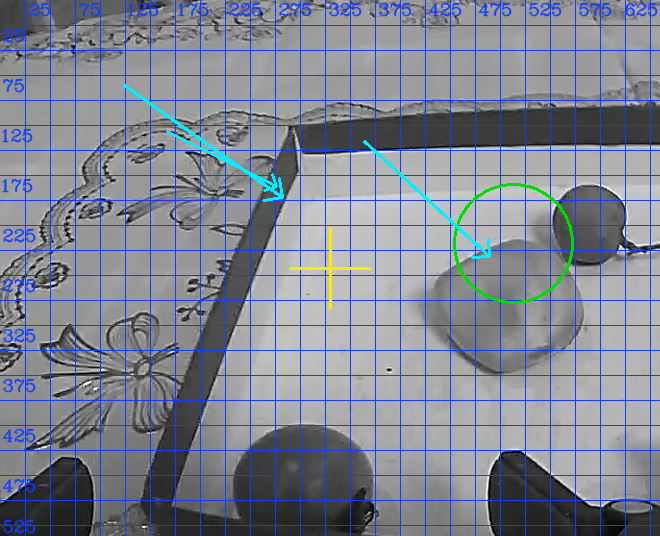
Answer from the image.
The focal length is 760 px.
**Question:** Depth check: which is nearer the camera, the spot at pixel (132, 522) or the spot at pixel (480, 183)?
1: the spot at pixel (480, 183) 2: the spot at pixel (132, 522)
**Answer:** 2

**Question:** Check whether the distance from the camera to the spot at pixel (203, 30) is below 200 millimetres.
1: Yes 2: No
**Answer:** 2

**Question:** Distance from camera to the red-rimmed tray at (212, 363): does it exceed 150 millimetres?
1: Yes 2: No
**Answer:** 1

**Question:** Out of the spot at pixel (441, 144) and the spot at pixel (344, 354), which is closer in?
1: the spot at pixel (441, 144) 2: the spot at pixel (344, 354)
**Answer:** 2

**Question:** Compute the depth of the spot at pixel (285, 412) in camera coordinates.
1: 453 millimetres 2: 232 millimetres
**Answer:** 2

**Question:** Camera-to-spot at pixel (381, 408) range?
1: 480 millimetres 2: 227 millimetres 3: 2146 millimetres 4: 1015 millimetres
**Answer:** 2

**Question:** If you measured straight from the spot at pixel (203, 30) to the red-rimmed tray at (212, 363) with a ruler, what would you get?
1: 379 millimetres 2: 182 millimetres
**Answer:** 1

